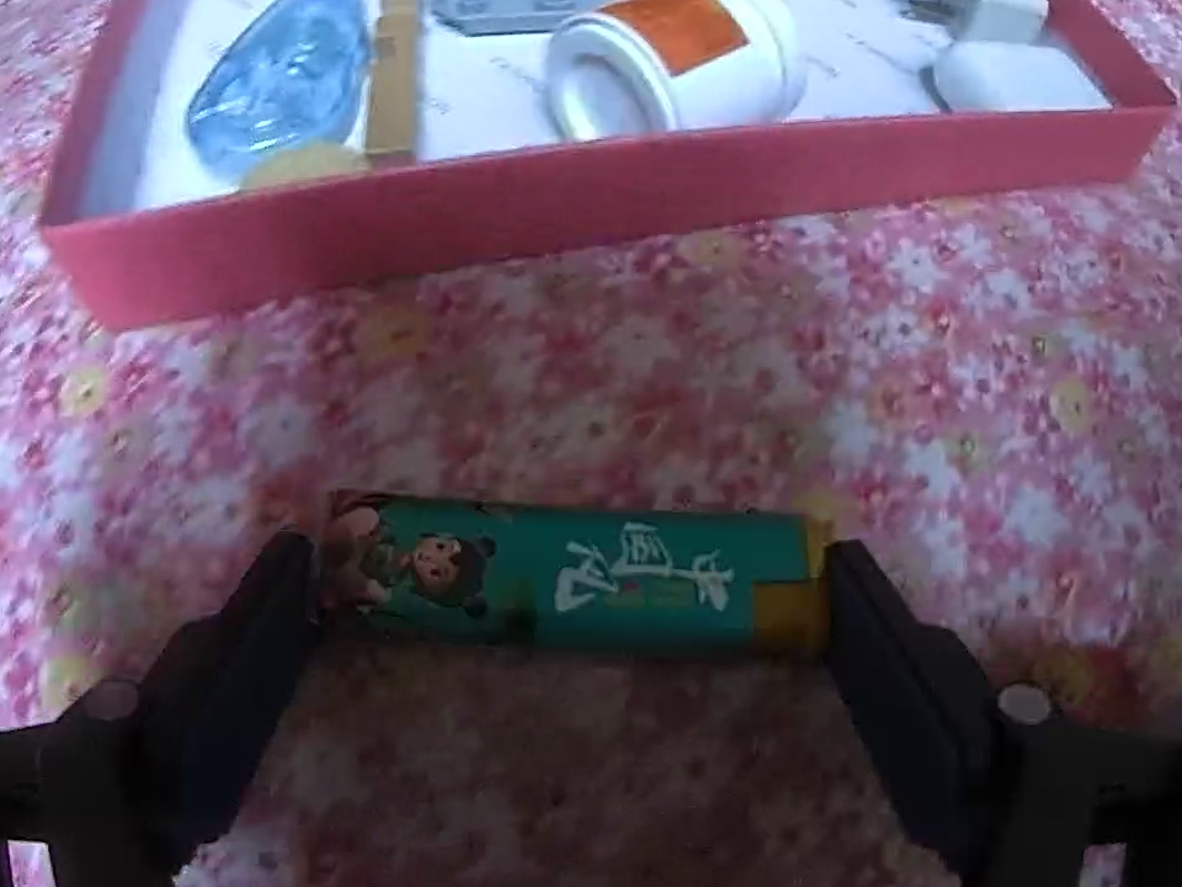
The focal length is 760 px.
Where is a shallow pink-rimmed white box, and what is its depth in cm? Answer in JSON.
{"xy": [234, 253], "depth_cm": 13.1}
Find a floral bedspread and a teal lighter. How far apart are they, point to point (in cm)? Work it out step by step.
Floral bedspread: at (528, 881), depth ~ 9.0 cm
Teal lighter: at (440, 569), depth ~ 10.6 cm
Gap across the image ~ 4.7 cm
Depth gap = 10.6 - 9.0 = 1.6 cm
Straight-line distance = sqrt(gap across the image**2 + depth gap**2) = sqrt(4.7**2 + 1.6**2) = 5.0 cm
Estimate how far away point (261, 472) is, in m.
0.125
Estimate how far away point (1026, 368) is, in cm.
14.0
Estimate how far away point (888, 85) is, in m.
0.188
